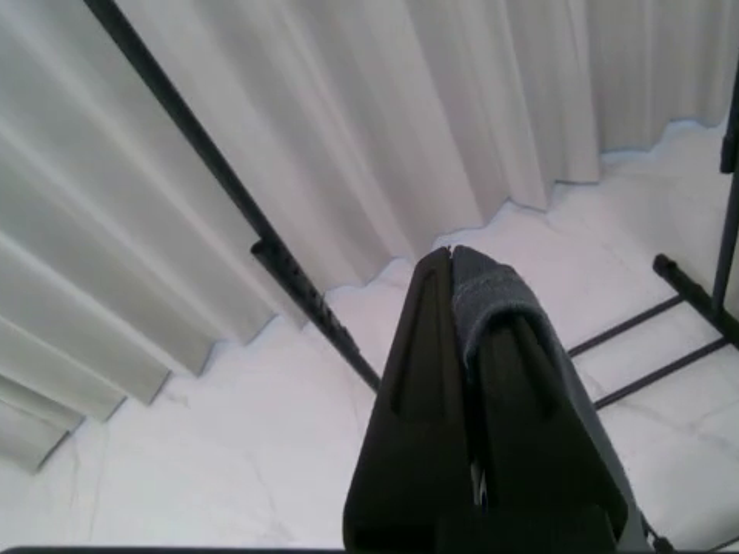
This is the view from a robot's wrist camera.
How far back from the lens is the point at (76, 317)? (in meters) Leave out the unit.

1.405

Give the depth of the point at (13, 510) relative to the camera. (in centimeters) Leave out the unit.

156.4

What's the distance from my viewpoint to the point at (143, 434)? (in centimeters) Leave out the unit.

154.9

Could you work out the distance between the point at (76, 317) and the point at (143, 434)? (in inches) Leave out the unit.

16.0

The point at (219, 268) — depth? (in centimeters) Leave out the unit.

146.0

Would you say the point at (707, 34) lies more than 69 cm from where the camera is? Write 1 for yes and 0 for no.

1

